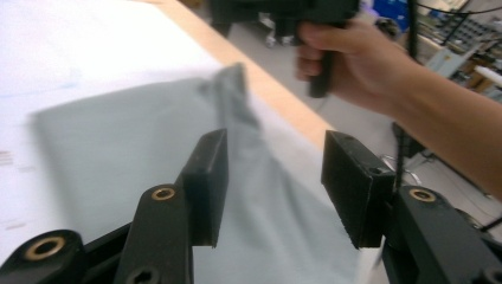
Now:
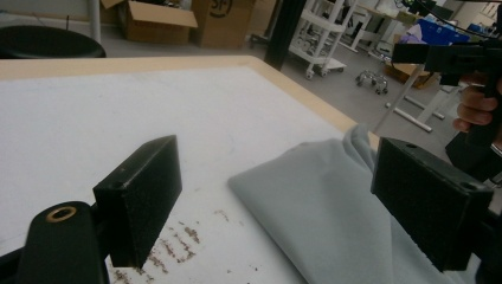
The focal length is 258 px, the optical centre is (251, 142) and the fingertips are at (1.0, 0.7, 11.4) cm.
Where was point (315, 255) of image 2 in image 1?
[101, 207]
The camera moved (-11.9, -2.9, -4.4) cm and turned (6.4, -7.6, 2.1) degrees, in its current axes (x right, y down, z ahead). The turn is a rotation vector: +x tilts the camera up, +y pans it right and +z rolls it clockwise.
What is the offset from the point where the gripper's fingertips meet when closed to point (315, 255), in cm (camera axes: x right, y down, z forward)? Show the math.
Match in image 1: (101, 207)
Lens distortion: small
Corrected for the turn = (101, 207) rotated by (-6.4, 7.6, -2.1) degrees = (142, 238)
Shift in x = 142 - 315 = -173 px
Pixels from centre = 142 - 251 = -109 px
Depth = (focal length · move right - pixels from centre · move ahead) / shift = (258 · (-11.9) - (-109) · (-4.4)) / (-173) = (-3070.2 - 479.6) / (-173) = -3549.8 / (-173) = 20.5 cm
Right of the camera = (x - centre x) · depth / focal length = (315 - 251) · 20.5 / 258 = 5.1 cm
Down from the camera = (y - centre y) · depth / focal length = (255 - 142) · 20.5 / 258 = 9.0 cm
From the fingertips = (right, down, depth) - fingertips = (5.1, 9.0, 20.5) - (1.0, 0.7, 11.4) = (4.1, 8.3, 9.1) cm
Would the fingertips close on that exact spot? no
